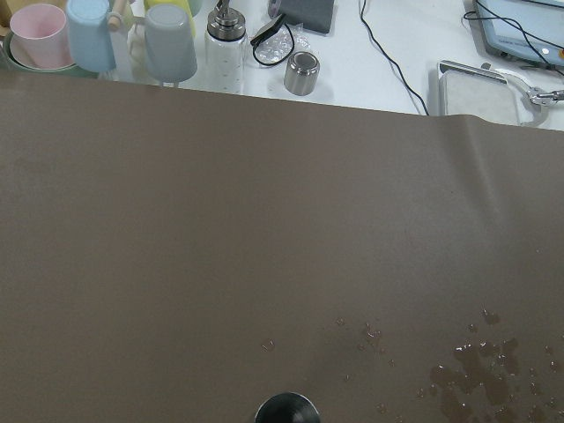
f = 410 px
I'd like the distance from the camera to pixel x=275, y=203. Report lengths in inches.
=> 19
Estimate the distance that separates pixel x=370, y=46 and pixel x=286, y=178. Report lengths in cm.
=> 47
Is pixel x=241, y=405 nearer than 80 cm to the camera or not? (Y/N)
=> Y.
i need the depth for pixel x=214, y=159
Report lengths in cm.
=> 51
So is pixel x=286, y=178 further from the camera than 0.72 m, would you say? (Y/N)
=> N.
